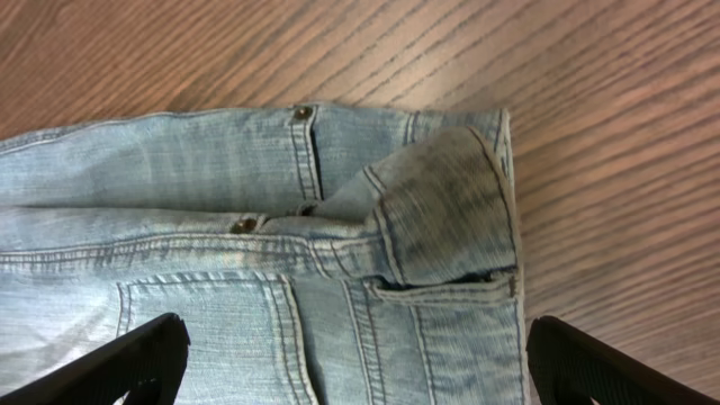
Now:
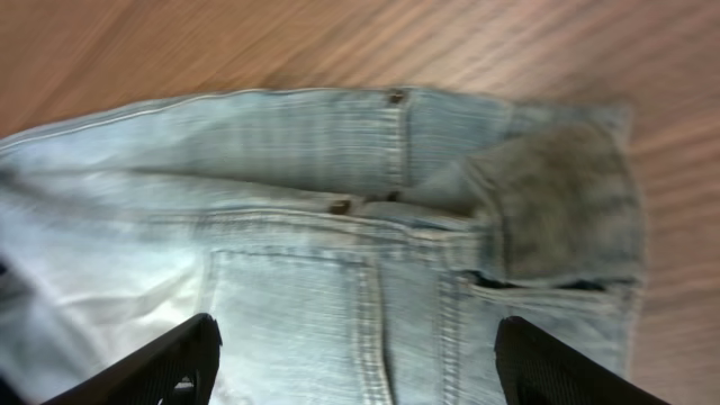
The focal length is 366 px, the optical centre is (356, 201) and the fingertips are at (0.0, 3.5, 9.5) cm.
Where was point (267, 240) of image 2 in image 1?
[173, 267]
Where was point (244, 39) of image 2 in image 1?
[145, 62]
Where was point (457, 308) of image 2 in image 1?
[370, 314]
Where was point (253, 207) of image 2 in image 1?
[156, 234]
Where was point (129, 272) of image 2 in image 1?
[31, 320]
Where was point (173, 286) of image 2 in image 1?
[84, 329]
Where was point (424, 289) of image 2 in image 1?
[339, 299]
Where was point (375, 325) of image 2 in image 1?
[297, 342]
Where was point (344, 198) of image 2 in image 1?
[247, 217]
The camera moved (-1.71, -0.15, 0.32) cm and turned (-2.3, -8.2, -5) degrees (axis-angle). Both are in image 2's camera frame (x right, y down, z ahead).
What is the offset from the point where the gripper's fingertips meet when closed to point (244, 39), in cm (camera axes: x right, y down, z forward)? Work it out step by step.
Same point in image 1: (145, 62)
Lens distortion: small, but the parallax is too slight for a reliable depth
Depth ≈ 21.8 cm
Right of the camera = (x − centre x) × depth ÷ focal length = (244 − 356) × 21.8 ÷ 366 = -6.7 cm
Down from the camera = (y − centre y) × depth ÷ focal length = (39 − 201) × 21.8 ÷ 366 = -9.6 cm
Offset = (right, down, depth) − fingertips = (-6.7, -9.6, 21.8) − (0.0, 3.5, 9.5) = (-6.7, -13.1, 12.3) cm
Is that point where the fingertips would close? no
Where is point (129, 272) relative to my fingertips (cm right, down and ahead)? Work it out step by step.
Same point in image 1: (31, 320)
Lens distortion: small, but the parallax is too slight for a reliable depth
Depth ≈ 28.1 cm
Right of the camera ≈ -17.6 cm
Down from the camera ≈ 5.6 cm
Offset = (right, down, depth) − fingertips = (-17.6, 5.6, 28.1) − (0.0, 3.5, 9.5) = (-17.6, 2.1, 18.6) cm
Is that point where the fingertips would close? no
